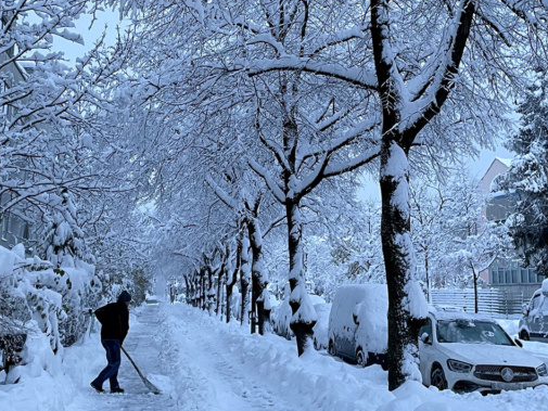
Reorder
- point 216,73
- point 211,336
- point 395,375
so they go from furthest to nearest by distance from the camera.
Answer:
1. point 211,336
2. point 216,73
3. point 395,375

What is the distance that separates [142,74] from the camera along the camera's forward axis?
1325 cm

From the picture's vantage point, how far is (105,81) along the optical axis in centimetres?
1299

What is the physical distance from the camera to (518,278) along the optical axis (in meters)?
49.7

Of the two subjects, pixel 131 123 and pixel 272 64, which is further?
pixel 131 123

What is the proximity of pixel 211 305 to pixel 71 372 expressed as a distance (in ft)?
137

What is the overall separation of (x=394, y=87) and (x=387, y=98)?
221mm

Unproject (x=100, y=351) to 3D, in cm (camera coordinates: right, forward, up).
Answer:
(-508, 1870, -432)

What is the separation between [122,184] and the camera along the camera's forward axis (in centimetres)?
1459

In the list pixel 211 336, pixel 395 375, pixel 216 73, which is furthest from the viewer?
pixel 211 336

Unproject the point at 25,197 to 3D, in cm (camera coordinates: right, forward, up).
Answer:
(-473, 1232, 14)

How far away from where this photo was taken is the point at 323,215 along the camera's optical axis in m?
22.1

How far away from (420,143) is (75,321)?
35.1 feet

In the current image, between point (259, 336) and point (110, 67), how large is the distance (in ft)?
36.8

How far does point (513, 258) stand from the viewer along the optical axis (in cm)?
4520

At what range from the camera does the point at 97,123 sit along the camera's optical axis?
43.7ft

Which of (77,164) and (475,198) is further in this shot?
(475,198)

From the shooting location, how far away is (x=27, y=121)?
12.7m

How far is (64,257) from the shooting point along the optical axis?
18.6 meters

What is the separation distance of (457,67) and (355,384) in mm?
4868

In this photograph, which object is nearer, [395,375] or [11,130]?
[395,375]

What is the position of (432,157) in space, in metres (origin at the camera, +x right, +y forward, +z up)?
(3.37, 13.31, 1.01)

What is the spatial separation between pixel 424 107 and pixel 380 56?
4.16ft
